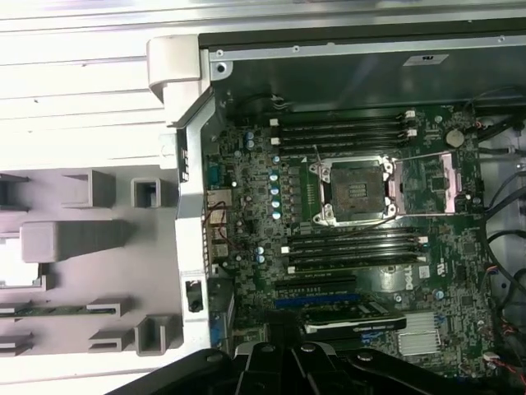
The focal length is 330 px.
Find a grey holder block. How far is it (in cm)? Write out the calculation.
Pixel: (92, 189)
Opposite edges: (88, 170), (88, 208)
Size in the image = 208 − 170 = 38 px
True size ≈ 3.8 cm
Distance from the camera = focal length × true size / size in the image = 330 × 3.8 / 38 = 33.0 cm
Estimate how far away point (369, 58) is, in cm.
22.8
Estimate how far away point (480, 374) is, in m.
0.356
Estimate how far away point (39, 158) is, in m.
0.372
